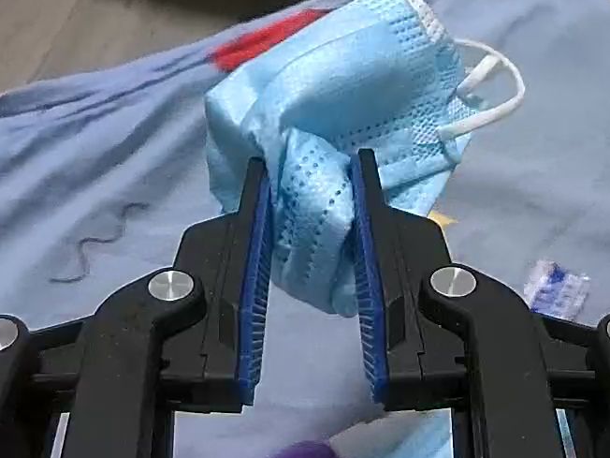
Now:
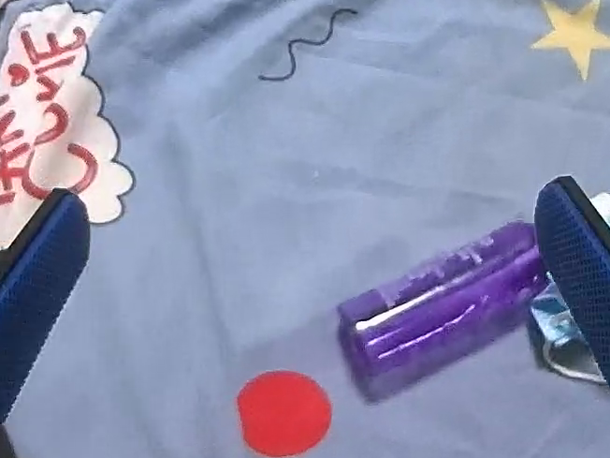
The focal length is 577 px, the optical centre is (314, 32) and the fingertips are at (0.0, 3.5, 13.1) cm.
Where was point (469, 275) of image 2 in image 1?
out of view
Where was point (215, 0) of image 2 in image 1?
[7, 197]
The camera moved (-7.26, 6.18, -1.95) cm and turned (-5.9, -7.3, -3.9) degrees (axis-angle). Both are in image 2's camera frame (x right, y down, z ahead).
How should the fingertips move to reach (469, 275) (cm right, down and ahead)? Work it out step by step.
In image 1: out of view, so can't triangulate
Depth ≈ 19.6 cm
Right of the camera ≈ 5.8 cm
Down from the camera ≈ 9.1 cm
Offset = (right, down, depth) − fingertips = (5.8, 9.1, 19.6) − (0.0, 3.5, 13.1) = (5.8, 5.6, 6.5) cm
Would the fingertips close on that exact spot? no
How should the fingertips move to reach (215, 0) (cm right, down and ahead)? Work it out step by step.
In image 1: (7, 197)
Lens distortion: too large to triangulate
Depth ≈ 29.6 cm
Right of the camera = (x − centre x) × depth ÷ focal length = (215 − 314) × 29.6 ÷ 577 = -5.1 cm
Down from the camera = (y − centre y) × depth ÷ focal length = (0 − 32) × 29.6 ÷ 577 = -1.6 cm
Offset = (right, down, depth) − fingertips = (-5.1, -1.6, 29.6) − (0.0, 3.5, 13.1) = (-5.1, -5.1, 16.5) cm
Would the fingertips close on that exact spot? no
